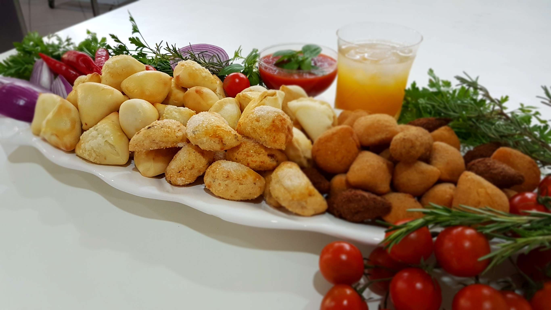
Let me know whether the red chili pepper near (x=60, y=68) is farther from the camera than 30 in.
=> No.
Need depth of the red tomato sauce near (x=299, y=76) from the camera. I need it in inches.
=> 22.4
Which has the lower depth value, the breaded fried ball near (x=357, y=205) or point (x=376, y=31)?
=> breaded fried ball near (x=357, y=205)
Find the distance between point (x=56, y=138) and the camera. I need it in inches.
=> 17.1
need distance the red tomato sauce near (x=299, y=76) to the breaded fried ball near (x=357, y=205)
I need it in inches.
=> 10.2
